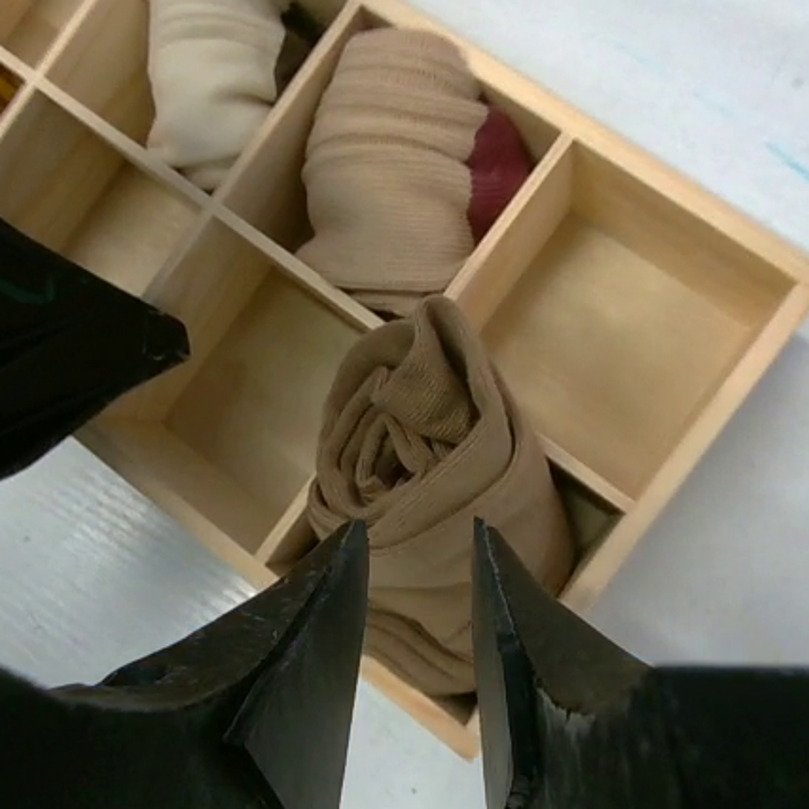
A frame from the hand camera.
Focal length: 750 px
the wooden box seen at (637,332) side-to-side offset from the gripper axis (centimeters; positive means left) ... -6.9
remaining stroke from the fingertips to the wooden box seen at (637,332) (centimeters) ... 10.9
